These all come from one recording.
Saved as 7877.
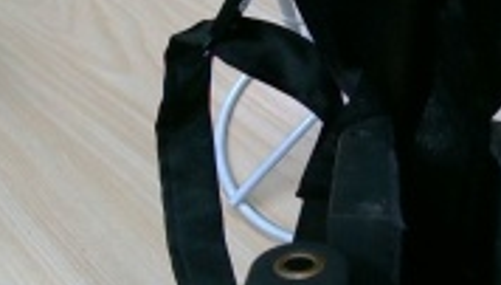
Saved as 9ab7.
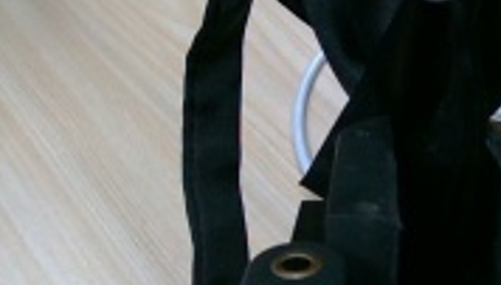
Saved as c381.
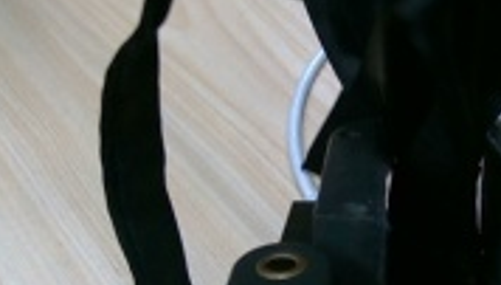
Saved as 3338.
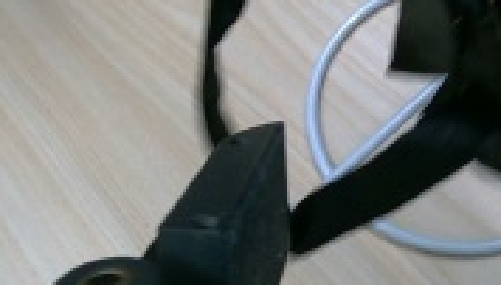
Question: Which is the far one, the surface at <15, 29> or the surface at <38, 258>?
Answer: surface at <15, 29>

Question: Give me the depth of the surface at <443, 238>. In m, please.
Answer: 0.236

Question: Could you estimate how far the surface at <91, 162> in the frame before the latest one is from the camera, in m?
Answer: 0.297

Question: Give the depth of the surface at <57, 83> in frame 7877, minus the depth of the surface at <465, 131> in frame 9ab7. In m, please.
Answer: 0.311

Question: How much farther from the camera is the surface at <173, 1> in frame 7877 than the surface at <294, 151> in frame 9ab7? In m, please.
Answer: 0.108

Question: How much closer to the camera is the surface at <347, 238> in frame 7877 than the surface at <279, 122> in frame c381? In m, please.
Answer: 0.205

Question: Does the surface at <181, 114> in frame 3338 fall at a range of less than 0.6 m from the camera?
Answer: Yep

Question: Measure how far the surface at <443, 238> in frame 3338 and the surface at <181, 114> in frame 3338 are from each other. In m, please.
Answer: 0.134

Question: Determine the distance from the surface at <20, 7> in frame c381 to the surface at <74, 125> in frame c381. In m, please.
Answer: 0.085

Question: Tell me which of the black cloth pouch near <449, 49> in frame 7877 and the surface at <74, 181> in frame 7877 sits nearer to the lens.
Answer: black cloth pouch near <449, 49> in frame 7877

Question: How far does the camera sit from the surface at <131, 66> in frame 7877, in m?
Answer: 0.387

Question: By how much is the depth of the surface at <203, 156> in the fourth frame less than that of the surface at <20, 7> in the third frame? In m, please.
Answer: 0.067

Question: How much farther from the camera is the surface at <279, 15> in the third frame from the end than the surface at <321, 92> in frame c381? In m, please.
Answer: 0.054

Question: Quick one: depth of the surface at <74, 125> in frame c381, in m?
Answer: 0.309

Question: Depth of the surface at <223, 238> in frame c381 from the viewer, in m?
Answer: 0.263

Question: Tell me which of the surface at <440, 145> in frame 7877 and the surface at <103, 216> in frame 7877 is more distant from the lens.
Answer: surface at <103, 216> in frame 7877

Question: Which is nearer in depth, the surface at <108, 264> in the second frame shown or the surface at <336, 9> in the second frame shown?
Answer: surface at <336, 9> in the second frame shown

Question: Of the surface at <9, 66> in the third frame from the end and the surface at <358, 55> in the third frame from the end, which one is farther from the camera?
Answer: surface at <9, 66> in the third frame from the end

